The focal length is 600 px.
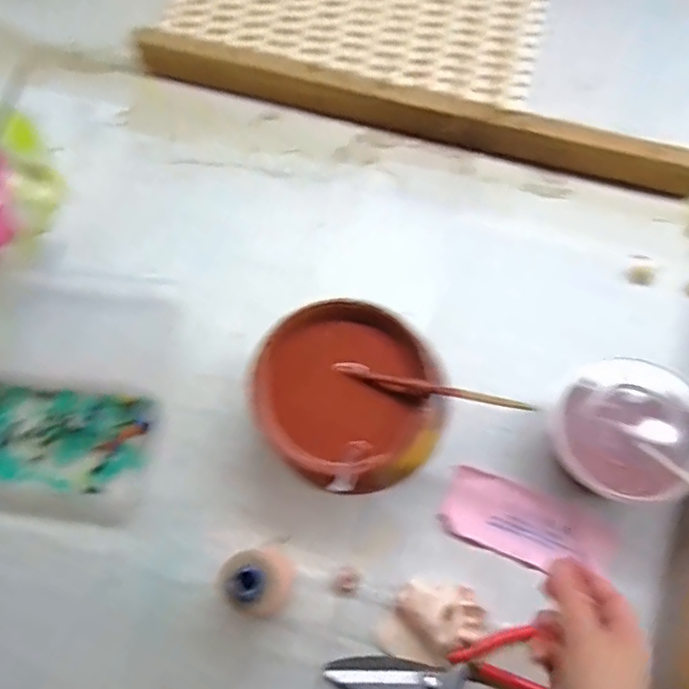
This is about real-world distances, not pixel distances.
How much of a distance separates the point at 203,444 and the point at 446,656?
0.27 meters

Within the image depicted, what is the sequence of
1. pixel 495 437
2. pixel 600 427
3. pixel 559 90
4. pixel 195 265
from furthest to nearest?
pixel 559 90 → pixel 195 265 → pixel 495 437 → pixel 600 427

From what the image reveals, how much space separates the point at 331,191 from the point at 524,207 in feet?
0.64

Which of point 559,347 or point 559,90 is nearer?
point 559,347

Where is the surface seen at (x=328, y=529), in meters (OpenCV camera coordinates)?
(-0.014, 0.160, 0.510)

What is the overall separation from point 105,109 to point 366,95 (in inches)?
11.32

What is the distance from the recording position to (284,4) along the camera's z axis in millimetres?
694

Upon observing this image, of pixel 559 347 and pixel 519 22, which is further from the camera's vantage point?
pixel 519 22

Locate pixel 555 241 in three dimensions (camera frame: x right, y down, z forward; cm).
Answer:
(20.7, -10.1, 60.5)

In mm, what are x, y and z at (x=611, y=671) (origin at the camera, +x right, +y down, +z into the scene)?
(156, 191, 346)

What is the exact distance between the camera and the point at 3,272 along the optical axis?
585 mm

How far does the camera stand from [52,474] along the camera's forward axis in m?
0.52

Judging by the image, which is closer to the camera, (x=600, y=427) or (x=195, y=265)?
(x=600, y=427)

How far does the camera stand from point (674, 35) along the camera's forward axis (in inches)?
27.74

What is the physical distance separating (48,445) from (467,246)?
17.05 inches

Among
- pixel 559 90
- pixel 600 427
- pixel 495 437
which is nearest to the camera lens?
pixel 600 427

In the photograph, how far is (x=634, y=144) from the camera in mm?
605

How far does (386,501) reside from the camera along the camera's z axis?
1.706ft

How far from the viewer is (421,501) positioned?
52.1 cm

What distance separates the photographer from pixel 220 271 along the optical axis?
60.7cm

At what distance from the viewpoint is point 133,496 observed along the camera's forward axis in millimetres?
519

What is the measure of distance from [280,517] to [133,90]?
489mm

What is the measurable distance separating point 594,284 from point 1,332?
56.6 cm
